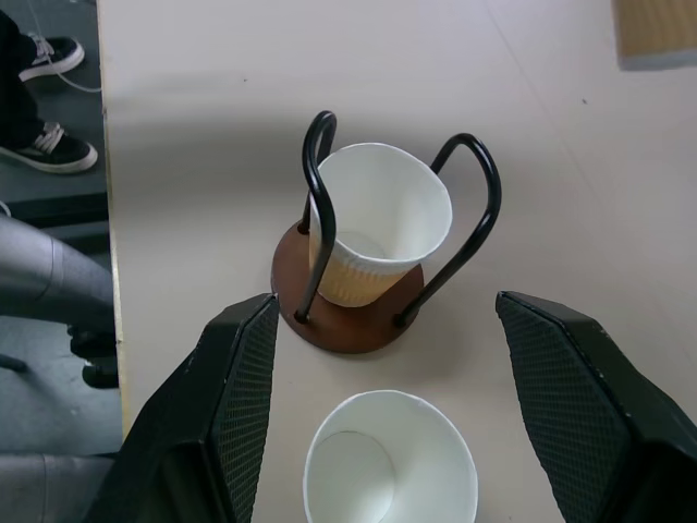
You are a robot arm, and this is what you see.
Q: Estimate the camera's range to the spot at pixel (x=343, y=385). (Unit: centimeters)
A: Maybe 27.1 cm.
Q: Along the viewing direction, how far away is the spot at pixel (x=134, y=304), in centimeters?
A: I'd estimate 26.4 cm.
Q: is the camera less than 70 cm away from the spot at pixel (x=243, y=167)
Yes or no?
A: Yes.
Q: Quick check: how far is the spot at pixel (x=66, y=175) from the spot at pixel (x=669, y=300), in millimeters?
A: Around 1264 mm.
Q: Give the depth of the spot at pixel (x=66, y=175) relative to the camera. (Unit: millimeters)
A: 1103 mm, roughly.
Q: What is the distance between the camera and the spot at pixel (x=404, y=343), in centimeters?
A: Depth: 29.1 cm.
